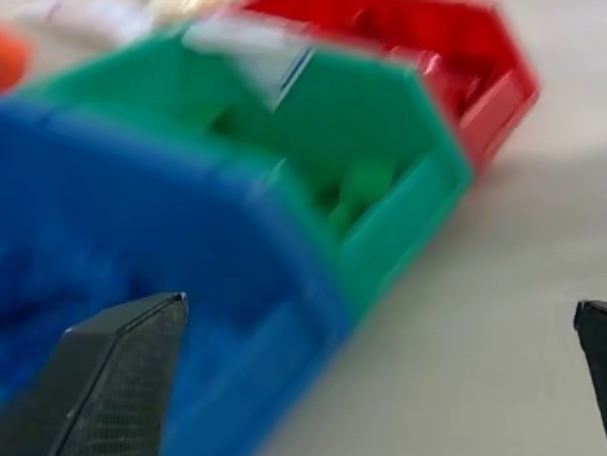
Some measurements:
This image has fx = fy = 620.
Range to the spot at [394, 80], in inches? Round it. Answer: about 11 inches
From where the camera stands, is the spot at [508, 69] or the spot at [294, 19] closer? Answer: the spot at [508, 69]
Would you say the spot at [199, 406] sits under 9 inches away from the camera? Answer yes or no. Answer: yes
the depth at the spot at [498, 64], in inches? Round it. Answer: about 15 inches
Along the viewing direction, how far away is the spot at [441, 161], in inches? Round it. Answer: about 11 inches
does the camera sit more than 8 inches from the spot at [358, 17]
Answer yes or no. Answer: yes
What is the true 3D distance from the spot at [394, 80] to the spot at [508, 69], in inches? Round it. Answer: about 5 inches
